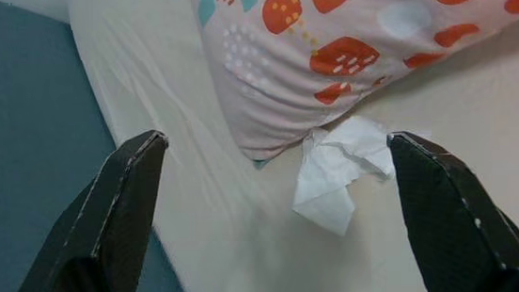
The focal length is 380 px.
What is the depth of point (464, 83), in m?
0.296
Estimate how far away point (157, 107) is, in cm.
56.0
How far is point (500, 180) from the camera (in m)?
0.279
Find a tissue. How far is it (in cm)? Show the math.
Position in the image: (336, 167)
Edges: (301, 215), (377, 125)
Size in the image = √((377 - 301)² + (215 - 125)²) = 118 px
Physical size ≈ 11.1 cm
Depth = focal length × physical size / size in the image = 380 × 11.1 / 118 = 35.7 cm
